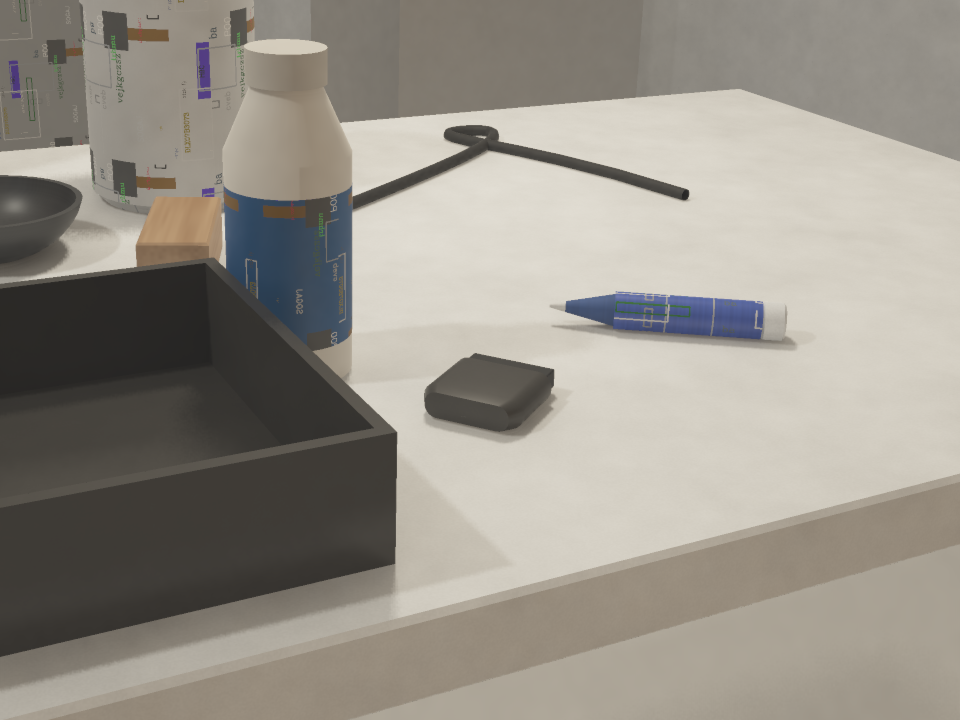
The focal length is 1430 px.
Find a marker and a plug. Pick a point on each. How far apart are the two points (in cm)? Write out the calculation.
Marker: at (683, 314), depth ≈ 60.1 cm
Plug: at (489, 392), depth ≈ 51.7 cm
Offset across the image ≈ 8.8 cm
Depth offset = 60.1 - 51.7 = 8.4 cm
Total distance = √(offset across the image² + depth offset²) = √(8.8² + 8.4²) = 12.2 cm
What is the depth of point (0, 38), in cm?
270.7
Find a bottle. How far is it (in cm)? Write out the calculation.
Pixel: (292, 197)
Edges: (224, 210), (352, 207)
Size in the image = √((352 - 224)² + (210 - 207)²) = 128 px
Physical size ≈ 4.7 cm
Depth = focal length × physical size / size in the image = 1430 × 4.7 / 128 = 52.5 cm
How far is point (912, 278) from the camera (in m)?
0.689
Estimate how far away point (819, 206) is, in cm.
79.8
